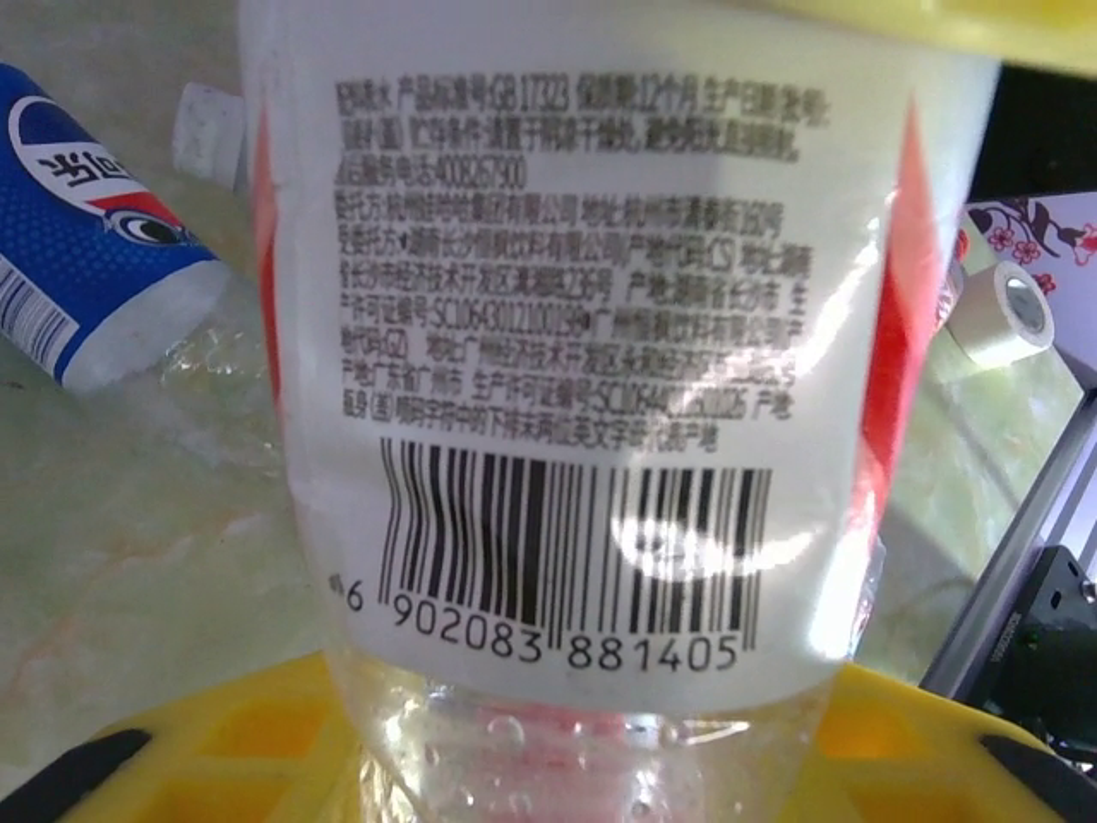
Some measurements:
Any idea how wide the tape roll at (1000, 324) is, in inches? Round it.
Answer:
It's about 3 in across.
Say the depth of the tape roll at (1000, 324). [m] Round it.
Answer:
The tape roll at (1000, 324) sits about 0.45 m away.
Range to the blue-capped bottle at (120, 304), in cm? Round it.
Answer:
It's roughly 18 cm from the lens.
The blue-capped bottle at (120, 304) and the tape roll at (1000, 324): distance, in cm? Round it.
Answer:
I'd say 50 cm.
